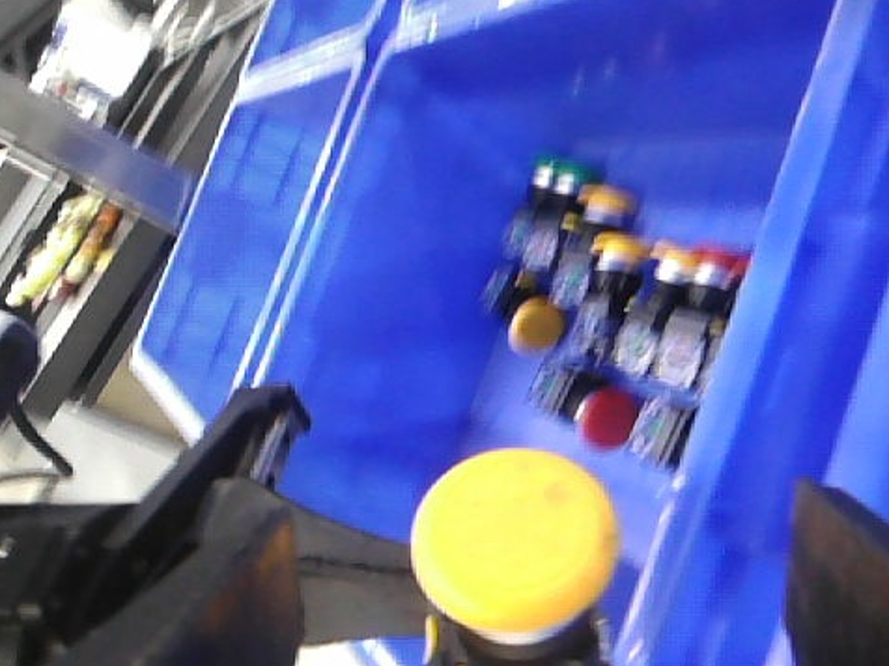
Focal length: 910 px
(1) Determine whether the yellow button at (510, 547) is within 0.024 metres of the end-effector fingertips. Answer in JSON.
Solution: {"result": false}
